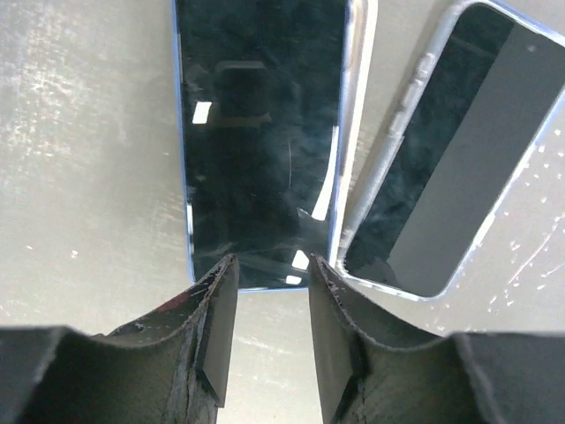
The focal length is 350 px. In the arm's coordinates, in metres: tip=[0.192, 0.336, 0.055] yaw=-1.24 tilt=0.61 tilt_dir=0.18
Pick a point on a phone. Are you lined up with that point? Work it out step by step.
Phone: pixel (485, 87)
Spot straight below the gripper: (269, 244)
Error right in the picture ≈ 0.106 m
Error up in the picture ≈ 0.075 m
Picture right, in the arm's axes = (cos(yaw), sin(yaw)) = (cos(-1.24), sin(-1.24)) = (0.325, -0.946)
Picture up, in the arm's axes = (-sin(yaw), cos(yaw)) = (0.946, 0.325)
Move = error right · picture right + error up · picture up = 0.106 · (0.325, -0.946) + 0.075 · (0.946, 0.325) = (0.105, -0.076) m
Goal = tip + move = (0.192, 0.336) + (0.105, -0.076) = (0.297, 0.260) m
Distance to move = √(0.105² + (-0.076)²) = 0.130 m
Lined up (within 0.02 m)? 0.130 ≥ 0.02, so no
